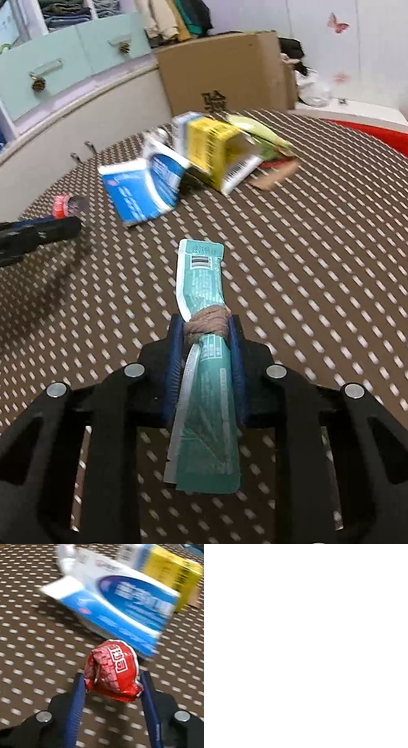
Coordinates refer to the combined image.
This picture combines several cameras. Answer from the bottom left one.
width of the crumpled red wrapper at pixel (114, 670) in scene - 3.3cm.
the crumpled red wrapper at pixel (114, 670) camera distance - 10.8cm.
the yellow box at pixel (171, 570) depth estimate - 20.4cm.
